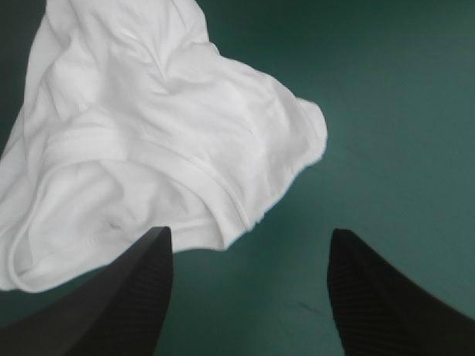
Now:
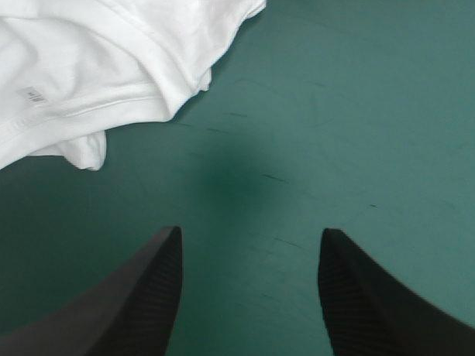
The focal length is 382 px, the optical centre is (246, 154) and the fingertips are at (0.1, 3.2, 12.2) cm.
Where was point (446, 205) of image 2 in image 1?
out of view
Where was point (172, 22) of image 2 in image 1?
[237, 169]
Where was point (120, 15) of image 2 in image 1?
[194, 164]
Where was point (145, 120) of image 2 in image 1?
[201, 247]
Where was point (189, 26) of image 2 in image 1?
[251, 173]
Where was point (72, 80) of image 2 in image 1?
[146, 213]
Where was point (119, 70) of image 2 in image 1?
[187, 209]
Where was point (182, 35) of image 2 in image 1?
[244, 180]
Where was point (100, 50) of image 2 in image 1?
[174, 191]
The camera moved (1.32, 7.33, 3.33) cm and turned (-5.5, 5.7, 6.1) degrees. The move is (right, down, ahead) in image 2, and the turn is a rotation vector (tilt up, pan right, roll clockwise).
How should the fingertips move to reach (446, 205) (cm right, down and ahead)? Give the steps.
In image 1: out of view, so can't triangulate
Depth by eye ≈ 28.5 cm
Right of the camera = (x − centre x) × depth ÷ focal length = (446 − 246) × 28.5 ÷ 382 = 14.9 cm
Down from the camera = (y − centre y) × depth ÷ focal length = (205 − 154) × 28.5 ÷ 382 = 3.8 cm
From the fingertips = (right, down, depth) − fingertips = (14.9, 3.8, 28.5) − (0.1, 3.2, 12.2) = (14.8, 0.6, 16.3) cm
Between the fingers? no
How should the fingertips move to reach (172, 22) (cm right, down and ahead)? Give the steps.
In image 1: (237, 169)
Lens distortion: small
Without the rotation = (237, 169) rotated by (5.5, -5.7, -6.1) degrees = (198, 135)
Shift in y = 135 − 22 = 113 px
Pixels from centre = 135 − 154 = -19 px
Depth = (focal length × move down − pixels from centre × move ahead) ÷ shift = (382 × 7.33 − (-19) × 3.33) ÷ 113 = (2800.06 − (-63.27)) ÷ 113 = 2863.33 ÷ 113 = 25.3 cm
Right of the camera = (x − centre x) × depth ÷ focal length = (172 − 246) × 25.3 ÷ 382 = -4.9 cm
Down from the camera = (y − centre y) × depth ÷ focal length = (22 − 154) × 25.3 ÷ 382 = -8.7 cm
From the fingertips = (right, down, depth) − fingertips = (-4.9, -8.7, 25.3) − (0.1, 3.2, 12.2) = (-5.0, -11.9, 13.1) cm
Between the fingers? no
